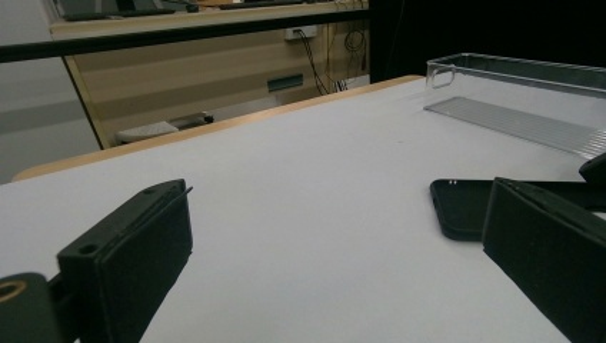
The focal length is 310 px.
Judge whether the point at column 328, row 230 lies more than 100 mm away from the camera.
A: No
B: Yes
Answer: B
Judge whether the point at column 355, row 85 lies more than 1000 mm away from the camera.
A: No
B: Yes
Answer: B
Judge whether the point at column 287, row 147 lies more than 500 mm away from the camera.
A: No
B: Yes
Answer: A
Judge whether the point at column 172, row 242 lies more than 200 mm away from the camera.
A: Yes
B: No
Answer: B
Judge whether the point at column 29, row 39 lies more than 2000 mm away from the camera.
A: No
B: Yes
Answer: A
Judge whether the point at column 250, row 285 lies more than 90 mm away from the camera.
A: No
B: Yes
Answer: B
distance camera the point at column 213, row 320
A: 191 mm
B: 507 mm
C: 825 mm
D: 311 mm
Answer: A
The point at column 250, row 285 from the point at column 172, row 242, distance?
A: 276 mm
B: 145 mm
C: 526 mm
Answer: B
